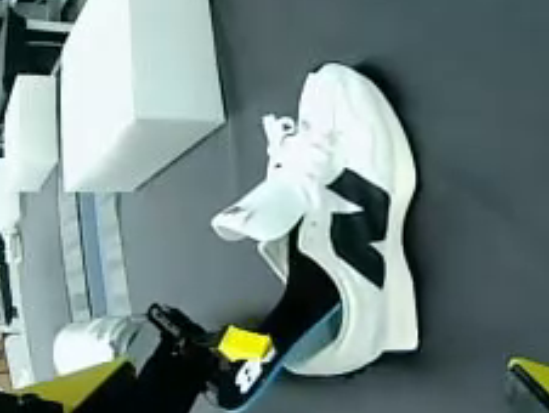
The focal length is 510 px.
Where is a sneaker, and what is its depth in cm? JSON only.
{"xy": [326, 210], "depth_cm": 43.0}
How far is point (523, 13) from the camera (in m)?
0.376
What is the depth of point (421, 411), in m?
0.455
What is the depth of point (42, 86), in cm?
151.7
